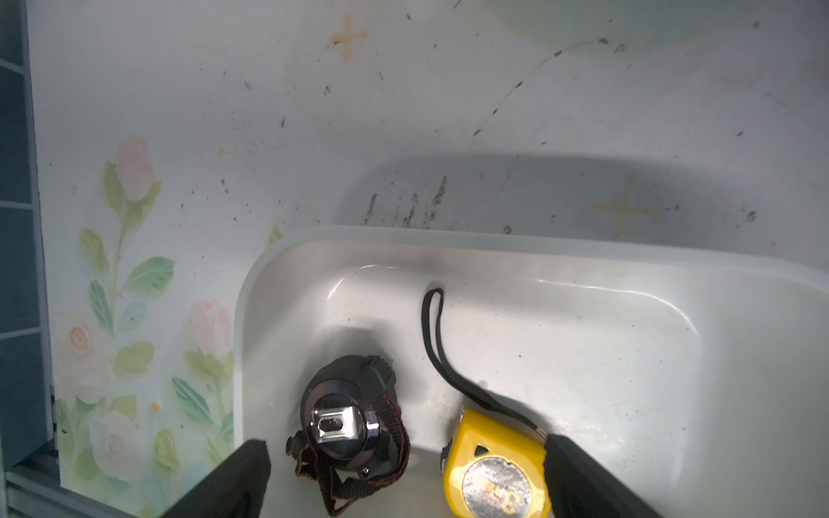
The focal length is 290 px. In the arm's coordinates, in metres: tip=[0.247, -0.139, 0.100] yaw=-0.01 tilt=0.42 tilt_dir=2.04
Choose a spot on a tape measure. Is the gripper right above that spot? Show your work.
Tape measure: pixel (493, 457)
Going straight down, the gripper lands at: (433, 350)
Error right in the image ≈ 0.035 m
Error up in the image ≈ -0.049 m
Image right, in the arm's axes = (cos(yaw), sin(yaw)) = (cos(-0.01), sin(-0.01)) = (1.000, -0.010)
Image up, in the arm's axes = (-sin(yaw), cos(yaw)) = (0.010, 1.000)
Move = error right × image right + error up × image up = 0.035 × (1.000, -0.010) + (-0.049) × (0.010, 1.000) = (0.035, -0.049) m
Target = tip + move = (0.247, -0.139) + (0.035, -0.049) = (0.282, -0.188) m
Length of the move = √(0.035² + (-0.049)²) = 0.060 m
Lined up (within 0.02 m)? 0.060 ≥ 0.02, so no
